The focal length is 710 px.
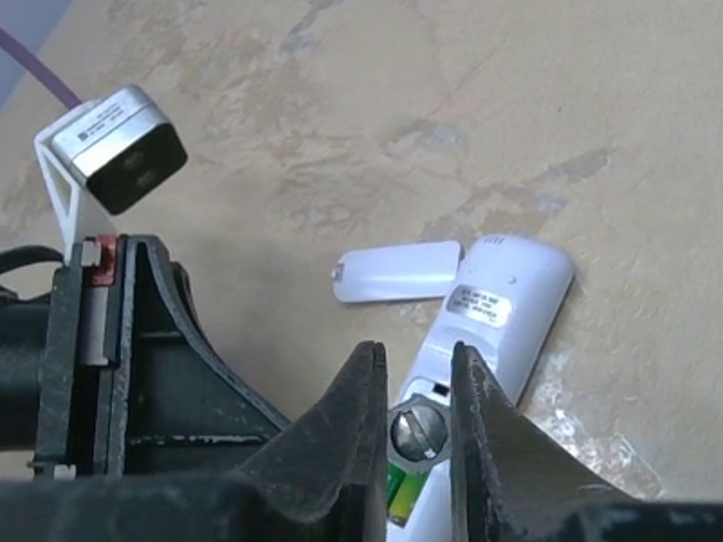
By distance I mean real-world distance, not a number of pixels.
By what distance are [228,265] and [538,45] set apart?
198 mm

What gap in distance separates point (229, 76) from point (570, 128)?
259 mm

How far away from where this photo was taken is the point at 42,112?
0.613 meters

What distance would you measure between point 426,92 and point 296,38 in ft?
0.429

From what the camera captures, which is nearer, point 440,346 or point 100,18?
point 440,346

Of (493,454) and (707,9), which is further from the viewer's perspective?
(707,9)

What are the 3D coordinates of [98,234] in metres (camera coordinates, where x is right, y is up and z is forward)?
(-0.098, 0.013, 0.275)

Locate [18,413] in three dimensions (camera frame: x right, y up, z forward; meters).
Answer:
(-0.121, -0.050, 0.261)

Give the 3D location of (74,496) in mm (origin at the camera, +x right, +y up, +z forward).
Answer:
(-14, -11, 37)

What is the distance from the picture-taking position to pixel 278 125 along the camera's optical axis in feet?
1.403

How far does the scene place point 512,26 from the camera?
14.14 inches

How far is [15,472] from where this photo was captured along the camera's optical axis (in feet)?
1.342

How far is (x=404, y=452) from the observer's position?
127 millimetres

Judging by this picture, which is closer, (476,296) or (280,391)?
(476,296)

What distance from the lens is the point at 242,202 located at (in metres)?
0.412

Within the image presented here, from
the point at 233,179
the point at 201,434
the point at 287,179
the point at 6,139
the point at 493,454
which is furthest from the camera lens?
the point at 6,139

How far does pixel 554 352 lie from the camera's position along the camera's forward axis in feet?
0.867

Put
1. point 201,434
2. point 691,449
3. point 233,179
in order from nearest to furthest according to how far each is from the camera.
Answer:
point 691,449 < point 201,434 < point 233,179

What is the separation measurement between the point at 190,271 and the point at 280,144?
3.48 inches

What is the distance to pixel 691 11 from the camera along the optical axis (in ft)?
0.993

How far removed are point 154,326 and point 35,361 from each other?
1.64 inches

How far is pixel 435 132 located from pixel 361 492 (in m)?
0.294

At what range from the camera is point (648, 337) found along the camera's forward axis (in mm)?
247
